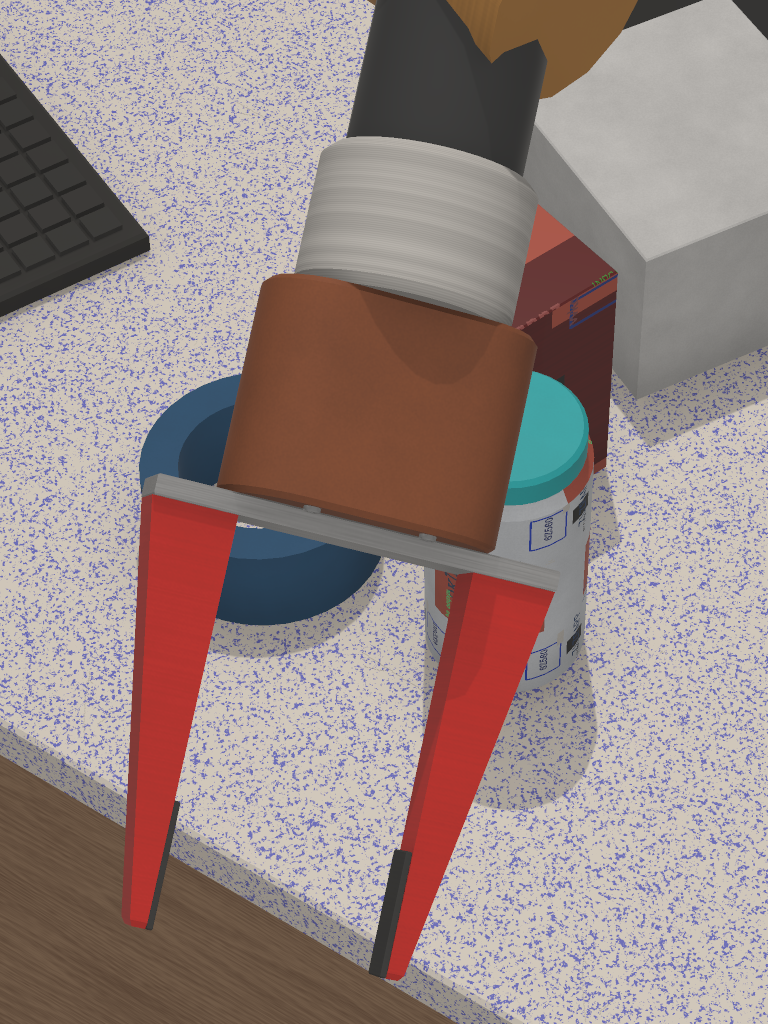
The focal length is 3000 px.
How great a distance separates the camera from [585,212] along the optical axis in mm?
1410

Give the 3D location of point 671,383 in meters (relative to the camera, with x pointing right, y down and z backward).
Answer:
(0.138, -0.062, -1.444)

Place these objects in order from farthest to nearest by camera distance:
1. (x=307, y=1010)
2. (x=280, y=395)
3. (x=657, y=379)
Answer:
1. (x=307, y=1010)
2. (x=657, y=379)
3. (x=280, y=395)

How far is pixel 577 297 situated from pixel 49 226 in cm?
32.1

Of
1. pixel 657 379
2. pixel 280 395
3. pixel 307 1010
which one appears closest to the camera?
pixel 280 395

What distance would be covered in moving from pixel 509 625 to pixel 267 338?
10.7 centimetres

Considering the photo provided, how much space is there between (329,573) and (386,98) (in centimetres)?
52.1

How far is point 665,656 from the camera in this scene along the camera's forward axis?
1.343m

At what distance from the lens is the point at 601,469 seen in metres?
1.413

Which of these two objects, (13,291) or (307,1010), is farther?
(307,1010)

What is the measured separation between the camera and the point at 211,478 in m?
1.407

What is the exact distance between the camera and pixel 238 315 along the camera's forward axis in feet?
4.859

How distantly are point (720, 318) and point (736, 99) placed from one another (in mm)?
106

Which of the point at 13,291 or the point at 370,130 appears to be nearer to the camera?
the point at 370,130

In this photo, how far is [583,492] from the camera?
1.245 metres

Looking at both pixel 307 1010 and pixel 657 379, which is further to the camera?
pixel 307 1010

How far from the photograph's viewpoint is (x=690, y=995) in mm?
1233

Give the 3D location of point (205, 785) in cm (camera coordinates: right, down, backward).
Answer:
(-7.7, 11.9, -130.4)

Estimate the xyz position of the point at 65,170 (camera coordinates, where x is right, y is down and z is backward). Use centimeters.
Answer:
(-16.2, -17.3, -152.4)

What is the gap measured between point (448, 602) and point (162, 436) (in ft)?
0.546

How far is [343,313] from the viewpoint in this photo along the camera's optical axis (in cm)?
82.9

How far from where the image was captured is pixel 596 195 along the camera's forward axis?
1.394 metres

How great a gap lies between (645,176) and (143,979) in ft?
2.485
